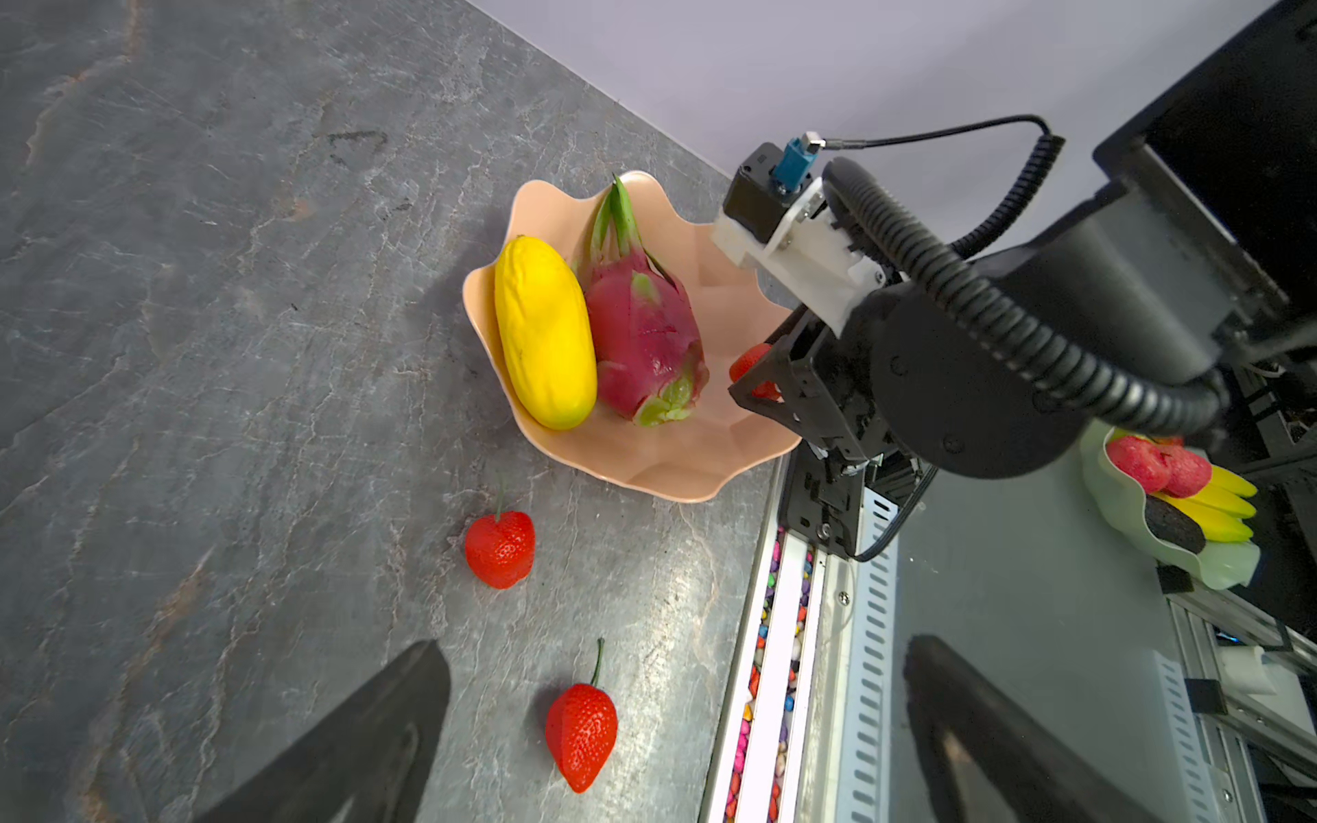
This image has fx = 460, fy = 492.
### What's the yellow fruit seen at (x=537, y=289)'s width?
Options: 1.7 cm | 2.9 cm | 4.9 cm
4.9 cm

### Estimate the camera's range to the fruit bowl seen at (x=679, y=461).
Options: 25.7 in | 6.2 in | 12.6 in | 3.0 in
12.6 in

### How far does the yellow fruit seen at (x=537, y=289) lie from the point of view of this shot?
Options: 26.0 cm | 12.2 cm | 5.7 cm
26.0 cm

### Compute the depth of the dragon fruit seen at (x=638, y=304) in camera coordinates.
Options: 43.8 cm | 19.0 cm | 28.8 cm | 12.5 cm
28.8 cm

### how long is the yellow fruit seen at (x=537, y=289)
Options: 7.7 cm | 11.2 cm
11.2 cm

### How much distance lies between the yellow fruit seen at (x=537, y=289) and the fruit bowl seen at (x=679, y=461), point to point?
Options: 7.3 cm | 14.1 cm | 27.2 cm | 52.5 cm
14.1 cm

